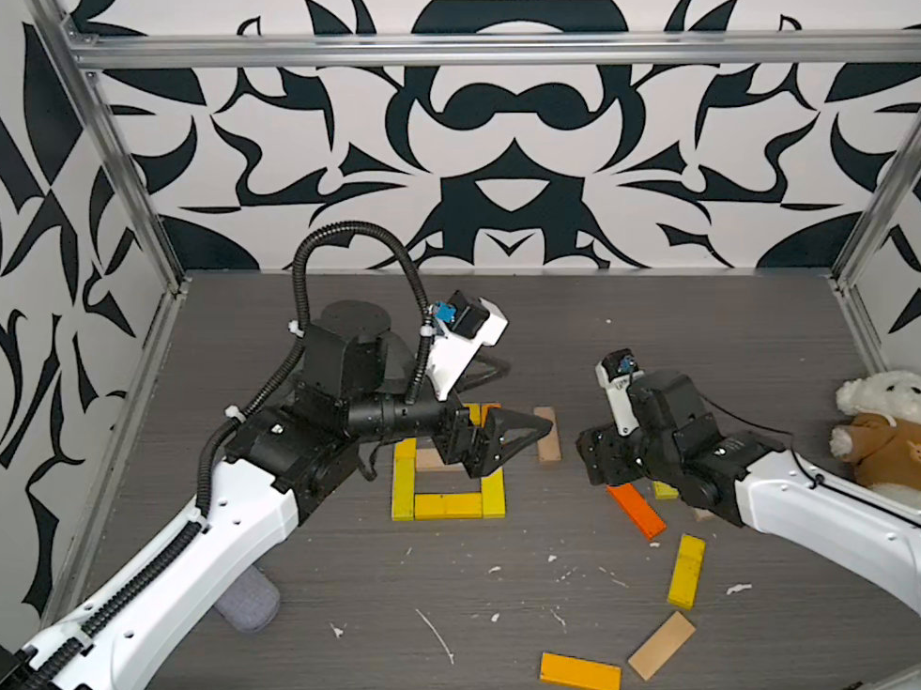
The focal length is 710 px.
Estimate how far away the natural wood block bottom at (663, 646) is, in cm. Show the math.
Edge pixels: (637, 672), (689, 620)
Actual size: about 8.9 cm
Apparent size = sqrt((689 - 637)^2 + (672 - 620)^2) = 74 px
Distance from the camera = focal length * actual size / apparent size = 710 * 8.9 / 74 = 85.4 cm
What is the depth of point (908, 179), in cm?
109.9
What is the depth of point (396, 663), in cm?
84.1
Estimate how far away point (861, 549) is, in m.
0.525
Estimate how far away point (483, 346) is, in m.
0.617
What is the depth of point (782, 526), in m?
0.594
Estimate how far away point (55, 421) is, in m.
0.955
